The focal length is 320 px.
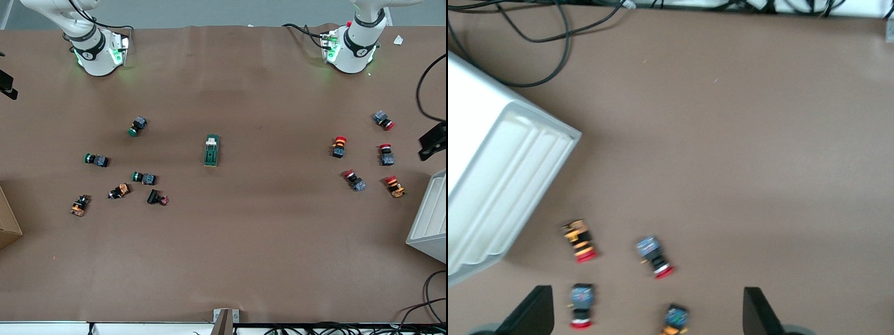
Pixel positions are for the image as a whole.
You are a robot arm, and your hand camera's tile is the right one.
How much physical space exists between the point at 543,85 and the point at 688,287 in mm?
478

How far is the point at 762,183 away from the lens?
0.625 metres

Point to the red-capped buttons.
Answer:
(653, 257)

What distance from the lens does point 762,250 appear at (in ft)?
2.037

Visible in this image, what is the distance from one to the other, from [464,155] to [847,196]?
0.637 metres

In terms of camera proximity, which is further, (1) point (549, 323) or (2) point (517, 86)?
(2) point (517, 86)

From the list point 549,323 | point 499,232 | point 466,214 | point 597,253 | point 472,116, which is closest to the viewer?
point 549,323

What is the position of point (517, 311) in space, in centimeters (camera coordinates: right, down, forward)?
(-6.0, 5.6, 12.2)

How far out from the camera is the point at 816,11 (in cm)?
64.0

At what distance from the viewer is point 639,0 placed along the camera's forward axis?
633mm

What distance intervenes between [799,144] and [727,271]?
0.284 meters

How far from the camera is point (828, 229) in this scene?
62.6cm

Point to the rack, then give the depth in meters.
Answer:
[474, 197], 0.377 meters

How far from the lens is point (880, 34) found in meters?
0.638

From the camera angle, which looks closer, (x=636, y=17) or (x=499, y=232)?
(x=499, y=232)

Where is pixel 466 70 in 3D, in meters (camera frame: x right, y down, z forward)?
(-0.213, -0.101, 0.336)

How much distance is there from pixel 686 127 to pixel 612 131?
14.2 centimetres

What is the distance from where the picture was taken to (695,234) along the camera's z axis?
618mm

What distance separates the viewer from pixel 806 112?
63.1 centimetres
